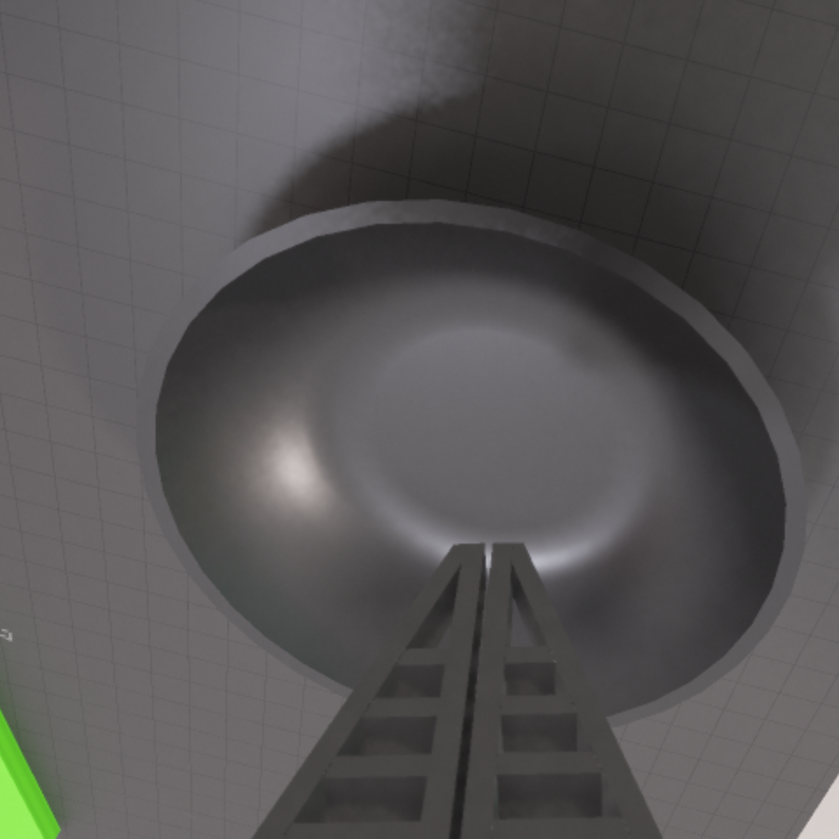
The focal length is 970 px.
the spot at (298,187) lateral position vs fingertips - 31 mm left
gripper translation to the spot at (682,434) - 29 mm right, 0 mm up and 35 mm forward
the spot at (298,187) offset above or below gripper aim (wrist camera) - 38 mm up
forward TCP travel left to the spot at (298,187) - 45 mm
